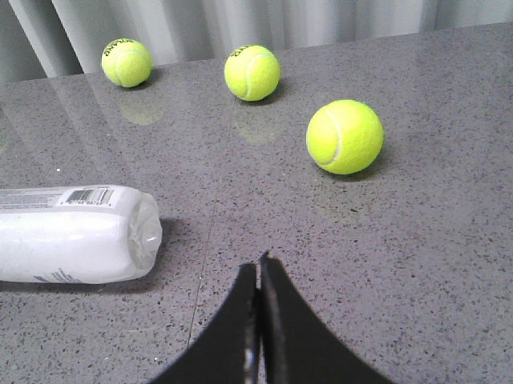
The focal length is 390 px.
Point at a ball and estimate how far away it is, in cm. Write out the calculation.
Position in the image: (345, 132)
Edge pixels: (306, 137), (383, 137)
Span in pixels = 383 − 306 = 77 px
Actual span ≈ 6.6 cm
Distance = focal length × actual span ÷ span in pixels = 390 × 6.6 ÷ 77 = 33.4 cm
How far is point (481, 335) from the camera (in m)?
0.240
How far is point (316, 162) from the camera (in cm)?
38.8
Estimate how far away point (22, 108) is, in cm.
58.2
